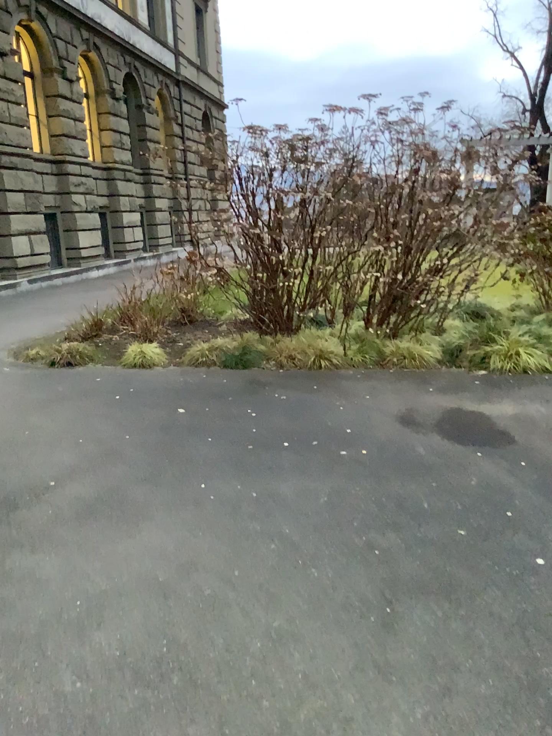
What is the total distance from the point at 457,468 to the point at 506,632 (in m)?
1.53

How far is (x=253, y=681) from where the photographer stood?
2.08 metres

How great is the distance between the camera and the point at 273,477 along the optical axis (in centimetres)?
370

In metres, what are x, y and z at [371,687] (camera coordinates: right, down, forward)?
(0.32, 1.10, 2.06)

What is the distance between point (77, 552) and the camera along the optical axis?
290cm

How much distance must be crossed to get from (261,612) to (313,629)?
0.23 m

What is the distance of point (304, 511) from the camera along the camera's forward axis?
10.7ft

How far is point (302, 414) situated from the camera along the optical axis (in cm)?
482

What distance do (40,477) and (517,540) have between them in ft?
8.97

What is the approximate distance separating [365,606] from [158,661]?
84cm

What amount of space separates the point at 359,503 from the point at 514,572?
89 cm

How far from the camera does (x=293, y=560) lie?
281cm

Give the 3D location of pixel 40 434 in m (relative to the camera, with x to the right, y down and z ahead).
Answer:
(-1.71, 0.54, 4.43)

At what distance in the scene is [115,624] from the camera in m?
2.38

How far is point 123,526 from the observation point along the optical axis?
3127 mm

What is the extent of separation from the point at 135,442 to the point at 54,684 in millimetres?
2252

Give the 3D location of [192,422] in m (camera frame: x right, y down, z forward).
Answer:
(-0.63, 0.48, 4.65)

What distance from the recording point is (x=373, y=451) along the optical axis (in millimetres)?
4082
